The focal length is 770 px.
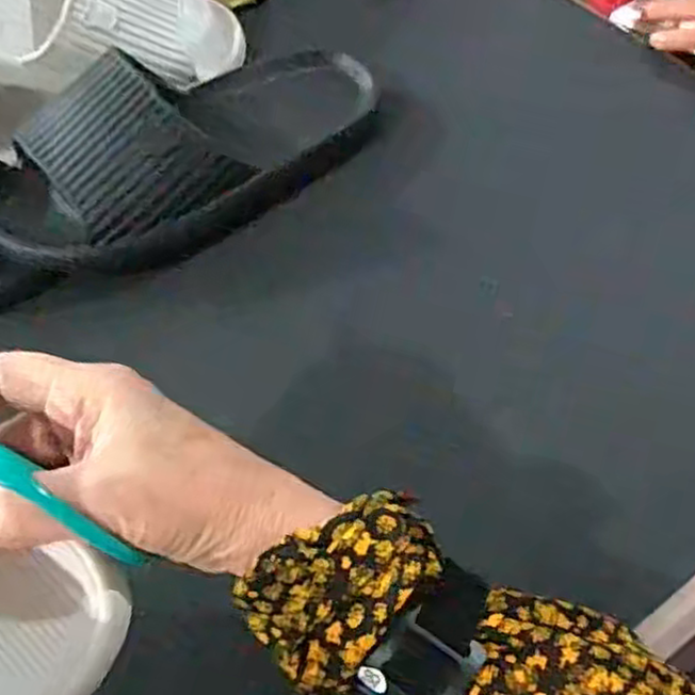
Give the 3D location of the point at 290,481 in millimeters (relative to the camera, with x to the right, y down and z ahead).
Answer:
(-19, 53, 291)

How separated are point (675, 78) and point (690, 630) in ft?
1.498

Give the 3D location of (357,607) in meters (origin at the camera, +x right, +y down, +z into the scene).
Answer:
(0.006, 0.093, 0.263)

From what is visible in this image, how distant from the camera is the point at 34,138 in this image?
0.491 m

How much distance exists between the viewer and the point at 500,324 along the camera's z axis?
541 mm

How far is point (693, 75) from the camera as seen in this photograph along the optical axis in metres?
0.607

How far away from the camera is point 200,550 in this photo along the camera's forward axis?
0.914 ft

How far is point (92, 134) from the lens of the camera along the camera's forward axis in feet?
1.601

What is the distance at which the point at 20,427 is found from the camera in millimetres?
304

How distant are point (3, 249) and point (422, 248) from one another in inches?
10.21

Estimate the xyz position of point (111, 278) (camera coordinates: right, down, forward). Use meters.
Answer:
(-0.136, -0.036, 0.485)

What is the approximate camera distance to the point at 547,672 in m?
0.258

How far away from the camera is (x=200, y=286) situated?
1.598 feet

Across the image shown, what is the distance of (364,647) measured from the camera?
25.9cm
